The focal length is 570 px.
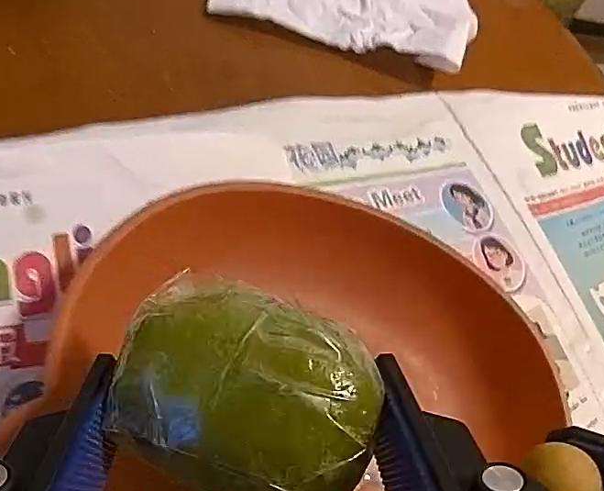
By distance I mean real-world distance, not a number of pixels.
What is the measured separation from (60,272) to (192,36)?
0.444 feet

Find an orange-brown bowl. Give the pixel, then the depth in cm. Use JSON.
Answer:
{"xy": [472, 346], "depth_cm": 18.6}

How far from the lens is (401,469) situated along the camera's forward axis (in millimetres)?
93

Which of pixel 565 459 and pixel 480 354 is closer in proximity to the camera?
pixel 565 459

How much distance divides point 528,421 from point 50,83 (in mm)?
215

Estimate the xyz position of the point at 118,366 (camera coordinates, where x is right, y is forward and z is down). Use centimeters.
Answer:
(-3.5, 10.3, 2.3)

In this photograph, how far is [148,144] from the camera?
0.626ft

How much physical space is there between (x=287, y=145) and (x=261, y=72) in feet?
0.155

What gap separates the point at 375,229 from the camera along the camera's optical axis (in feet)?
0.598

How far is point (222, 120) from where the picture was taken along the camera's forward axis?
0.215 metres

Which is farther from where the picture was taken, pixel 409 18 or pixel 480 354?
pixel 409 18

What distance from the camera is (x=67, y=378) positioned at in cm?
12.0

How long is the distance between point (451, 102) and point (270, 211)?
151 mm

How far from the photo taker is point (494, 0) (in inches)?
15.20

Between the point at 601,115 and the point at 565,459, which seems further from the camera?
the point at 601,115

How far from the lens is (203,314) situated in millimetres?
102

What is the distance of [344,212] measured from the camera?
0.587ft

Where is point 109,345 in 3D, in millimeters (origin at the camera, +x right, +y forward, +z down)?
(-51, 142, 27)
